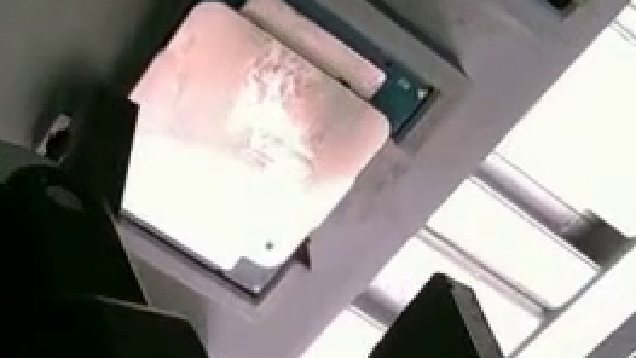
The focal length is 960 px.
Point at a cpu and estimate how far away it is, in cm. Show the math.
Location: (257, 124)
Opposite edges: (138, 82), (327, 214)
Apparent size = sqrt((327 - 138)^2 + (214 - 82)^2) = 231 px
True size ≈ 4.3 cm
Distance = focal length * true size / apparent size = 960 * 4.3 / 231 = 17.9 cm
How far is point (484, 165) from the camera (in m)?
0.199
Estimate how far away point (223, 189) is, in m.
0.179
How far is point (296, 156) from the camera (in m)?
0.174
